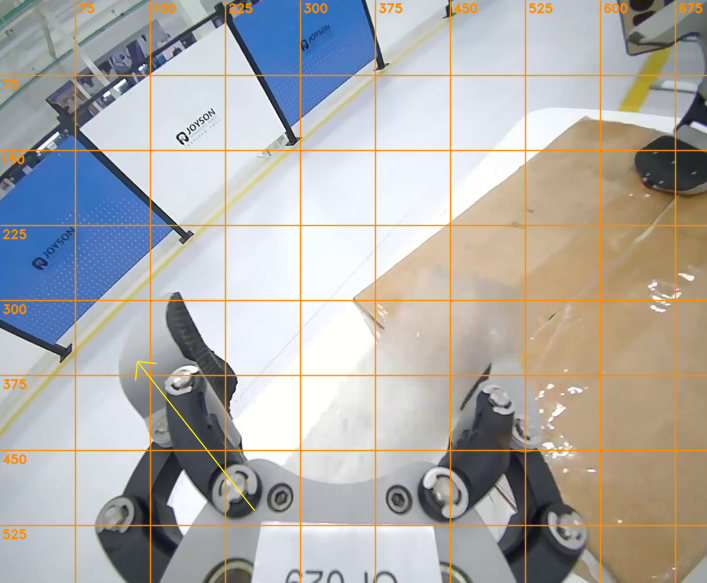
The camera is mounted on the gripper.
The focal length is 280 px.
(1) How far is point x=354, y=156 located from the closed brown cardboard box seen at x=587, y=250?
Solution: 219cm
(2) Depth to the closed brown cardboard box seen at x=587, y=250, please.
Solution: 20cm
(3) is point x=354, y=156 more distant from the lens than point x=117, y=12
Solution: No
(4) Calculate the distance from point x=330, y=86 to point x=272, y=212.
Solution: 168cm
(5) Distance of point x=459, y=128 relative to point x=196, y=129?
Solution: 205cm
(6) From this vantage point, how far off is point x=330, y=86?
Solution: 285cm
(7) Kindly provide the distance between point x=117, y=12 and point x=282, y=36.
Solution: 348cm
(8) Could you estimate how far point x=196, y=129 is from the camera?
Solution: 224cm
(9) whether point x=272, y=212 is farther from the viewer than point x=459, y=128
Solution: Yes
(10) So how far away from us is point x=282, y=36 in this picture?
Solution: 238cm
